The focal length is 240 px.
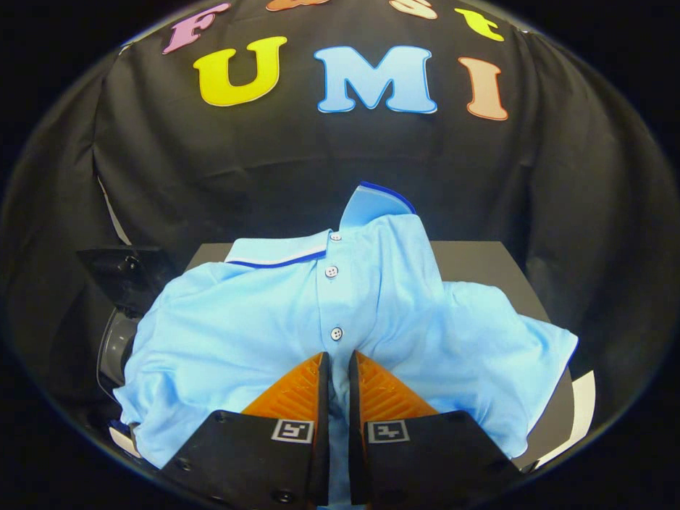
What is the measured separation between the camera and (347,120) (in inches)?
24.04

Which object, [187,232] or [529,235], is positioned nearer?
[529,235]

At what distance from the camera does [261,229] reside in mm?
850

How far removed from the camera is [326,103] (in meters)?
0.575

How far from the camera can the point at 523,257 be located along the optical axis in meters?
0.715

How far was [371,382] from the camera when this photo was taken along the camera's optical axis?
10.5cm

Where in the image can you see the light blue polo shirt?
(252,327)

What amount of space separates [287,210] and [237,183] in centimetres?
21.2

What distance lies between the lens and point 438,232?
83.7 cm

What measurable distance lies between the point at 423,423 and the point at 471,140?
2.729ft

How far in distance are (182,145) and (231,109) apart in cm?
22.3

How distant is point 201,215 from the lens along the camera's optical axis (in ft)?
2.537

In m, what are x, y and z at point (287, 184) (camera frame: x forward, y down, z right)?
(0.752, -0.273, -0.175)

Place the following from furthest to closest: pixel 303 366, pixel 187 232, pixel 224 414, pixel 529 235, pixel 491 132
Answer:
pixel 187 232 > pixel 529 235 > pixel 491 132 > pixel 303 366 > pixel 224 414

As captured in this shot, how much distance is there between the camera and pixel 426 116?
56.9 centimetres

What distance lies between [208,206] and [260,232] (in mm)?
233

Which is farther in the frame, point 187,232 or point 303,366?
point 187,232

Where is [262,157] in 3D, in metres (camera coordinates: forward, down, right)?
(0.687, -0.367, -0.253)
